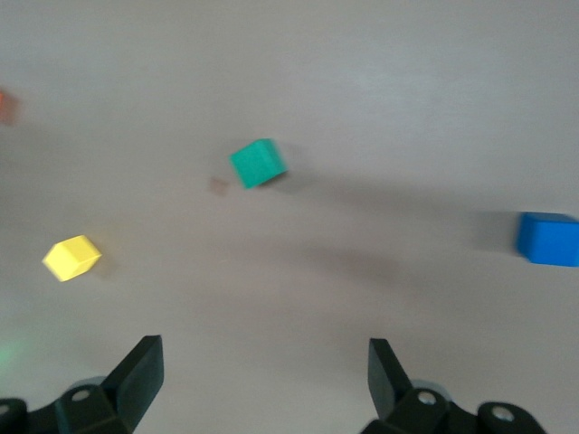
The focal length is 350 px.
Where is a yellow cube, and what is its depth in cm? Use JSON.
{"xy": [71, 257], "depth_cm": 56.7}
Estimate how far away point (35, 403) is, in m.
0.754
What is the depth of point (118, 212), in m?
0.576
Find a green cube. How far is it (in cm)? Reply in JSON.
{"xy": [257, 164], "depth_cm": 43.9}
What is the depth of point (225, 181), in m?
0.513
